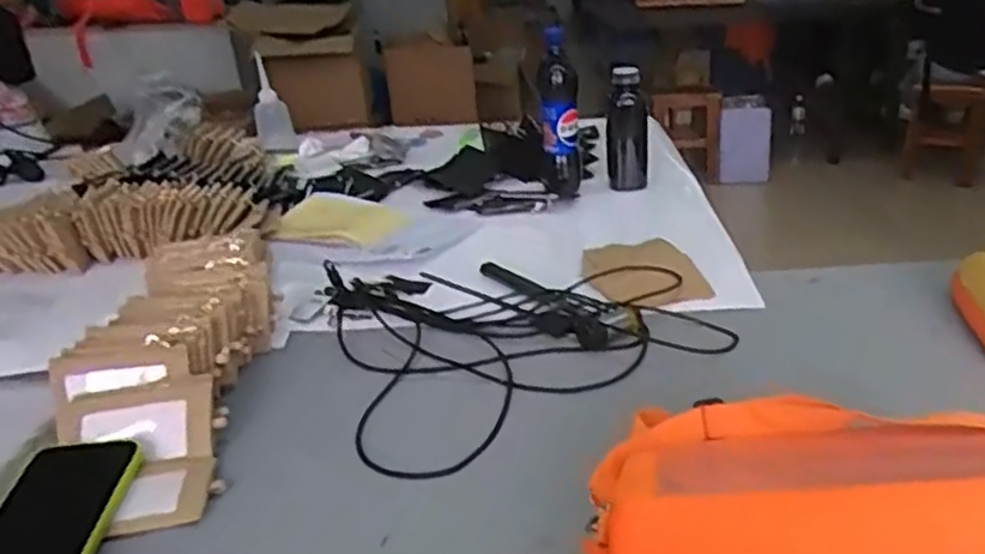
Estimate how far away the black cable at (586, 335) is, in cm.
84.2
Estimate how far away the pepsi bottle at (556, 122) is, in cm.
123.9
